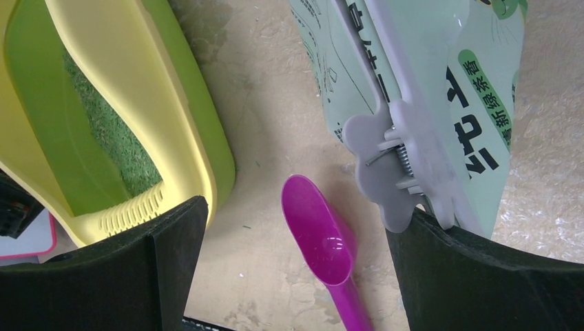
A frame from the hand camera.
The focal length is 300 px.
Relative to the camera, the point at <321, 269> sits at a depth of 32.0 centimetres.
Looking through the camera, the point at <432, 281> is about 9.7 centimetres away.
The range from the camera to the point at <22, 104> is 41.7 centimetres.
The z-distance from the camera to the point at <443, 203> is 10.4 centimetres.
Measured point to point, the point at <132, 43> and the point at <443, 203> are 29.9 centimetres apart.
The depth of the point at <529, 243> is 26.5 centimetres.
